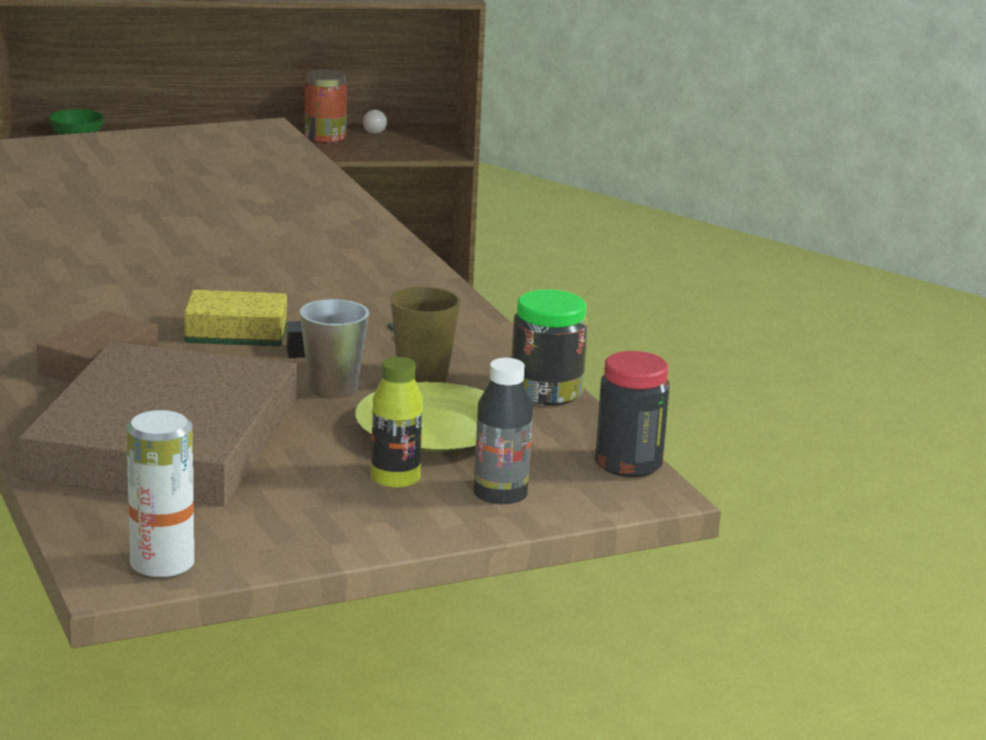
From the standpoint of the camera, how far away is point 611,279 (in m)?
4.710

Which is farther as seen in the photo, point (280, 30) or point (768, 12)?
point (768, 12)

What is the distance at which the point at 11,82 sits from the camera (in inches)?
144.24

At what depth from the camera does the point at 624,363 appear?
1915 millimetres

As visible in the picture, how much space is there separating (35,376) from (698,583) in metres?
1.606

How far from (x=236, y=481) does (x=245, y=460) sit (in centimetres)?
2.8

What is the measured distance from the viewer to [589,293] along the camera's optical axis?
4.626m

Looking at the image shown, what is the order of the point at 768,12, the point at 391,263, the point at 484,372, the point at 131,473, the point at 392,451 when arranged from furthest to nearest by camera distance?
1. the point at 768,12
2. the point at 391,263
3. the point at 484,372
4. the point at 392,451
5. the point at 131,473

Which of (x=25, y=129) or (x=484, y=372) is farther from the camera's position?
(x=25, y=129)

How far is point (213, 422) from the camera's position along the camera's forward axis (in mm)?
1907

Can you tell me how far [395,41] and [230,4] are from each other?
39.8cm

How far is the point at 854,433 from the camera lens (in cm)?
400.8

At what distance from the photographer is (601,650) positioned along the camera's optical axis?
322.3 cm

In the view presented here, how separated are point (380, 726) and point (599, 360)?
143.6 centimetres

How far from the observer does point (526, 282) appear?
466.8cm

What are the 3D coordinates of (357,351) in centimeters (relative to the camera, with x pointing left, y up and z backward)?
(13.5, 1.9, -205.8)

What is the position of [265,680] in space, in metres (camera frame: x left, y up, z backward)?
(0.341, -0.465, -3.100)
